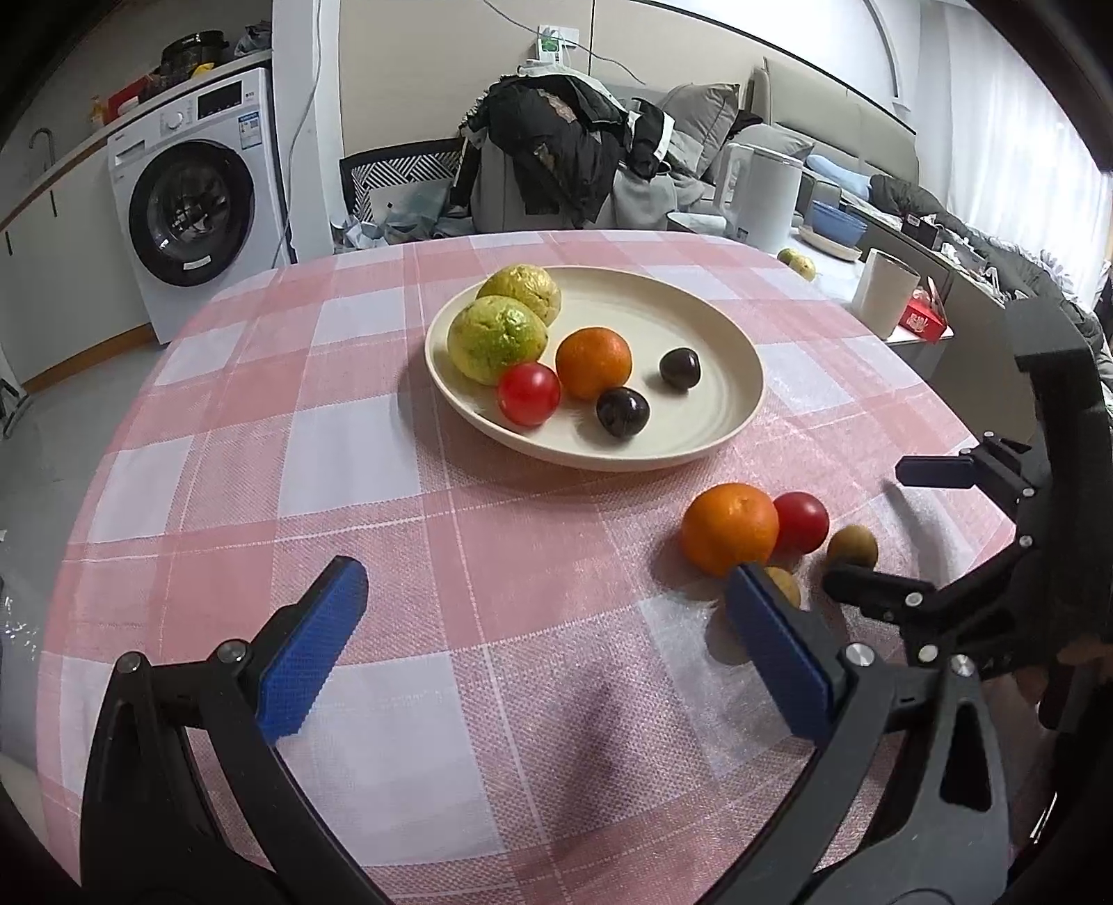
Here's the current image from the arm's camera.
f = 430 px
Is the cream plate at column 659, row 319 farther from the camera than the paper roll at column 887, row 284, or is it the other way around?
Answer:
the paper roll
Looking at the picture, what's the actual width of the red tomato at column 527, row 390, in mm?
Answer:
29 millimeters
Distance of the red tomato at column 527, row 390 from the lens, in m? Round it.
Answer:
0.20 meters
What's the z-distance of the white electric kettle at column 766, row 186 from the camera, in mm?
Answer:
674 millimeters
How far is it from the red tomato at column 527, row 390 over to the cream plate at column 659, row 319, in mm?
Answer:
152 millimeters
